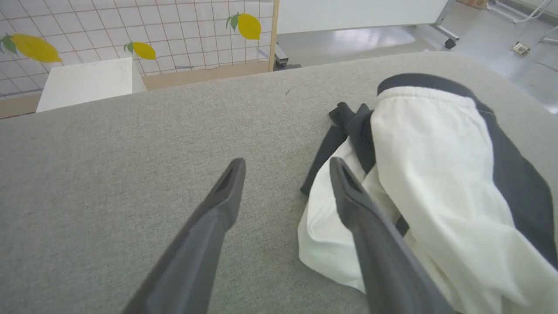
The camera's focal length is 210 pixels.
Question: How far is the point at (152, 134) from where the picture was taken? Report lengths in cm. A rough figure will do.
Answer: 21 cm

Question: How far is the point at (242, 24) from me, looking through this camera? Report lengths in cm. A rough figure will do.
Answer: 66 cm

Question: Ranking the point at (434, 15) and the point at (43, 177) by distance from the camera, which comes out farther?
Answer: The point at (434, 15)

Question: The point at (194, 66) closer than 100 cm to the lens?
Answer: Yes

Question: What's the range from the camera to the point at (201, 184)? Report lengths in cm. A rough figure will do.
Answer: 18 cm

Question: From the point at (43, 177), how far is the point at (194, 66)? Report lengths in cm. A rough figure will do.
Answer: 62 cm

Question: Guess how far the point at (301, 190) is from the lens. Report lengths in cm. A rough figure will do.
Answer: 19 cm

